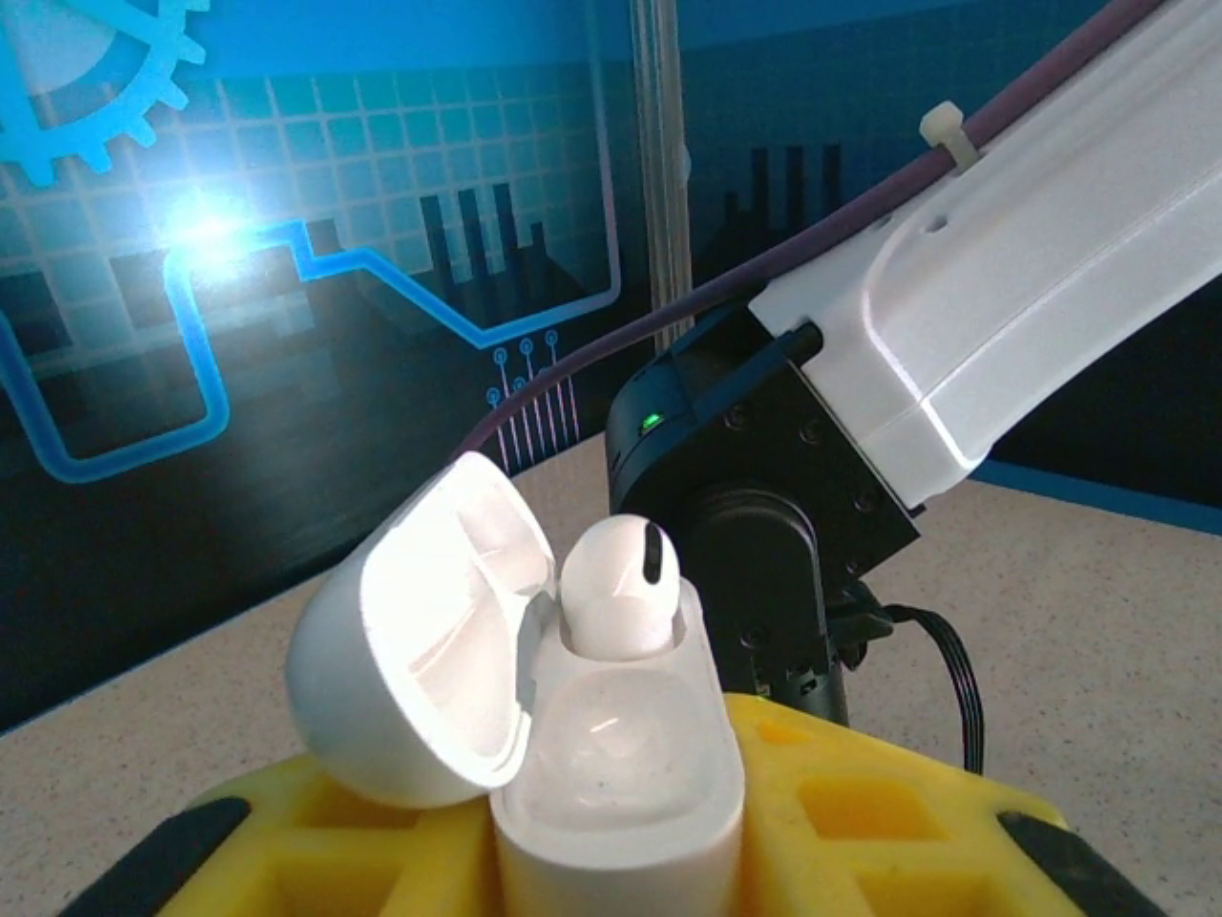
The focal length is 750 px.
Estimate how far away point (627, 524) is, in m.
0.09
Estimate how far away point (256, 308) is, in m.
0.60
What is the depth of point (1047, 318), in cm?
16.4
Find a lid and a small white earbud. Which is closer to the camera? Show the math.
Lid: pixel (413, 640), depth ≈ 5.7 cm
Small white earbud: pixel (621, 568), depth ≈ 8.5 cm
Depths: 5.7 < 8.5
Closer to the camera: lid
